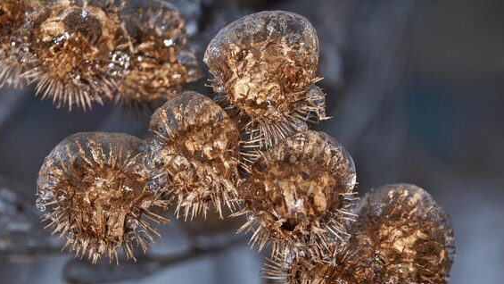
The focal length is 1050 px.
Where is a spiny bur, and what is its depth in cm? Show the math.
Location: (268, 75)
Opposite edges: (252, 14), (282, 137)
Size in the image = √((282 - 252)² + (137 - 14)²) = 127 px
Physical size ≈ 2.2 cm
Distance = focal length × physical size / size in the image = 1050 × 2.2 / 127 = 18.2 cm
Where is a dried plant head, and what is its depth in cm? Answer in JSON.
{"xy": [406, 248], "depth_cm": 18.5}
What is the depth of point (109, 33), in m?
0.200
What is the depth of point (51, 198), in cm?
18.4
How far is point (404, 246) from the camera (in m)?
0.185
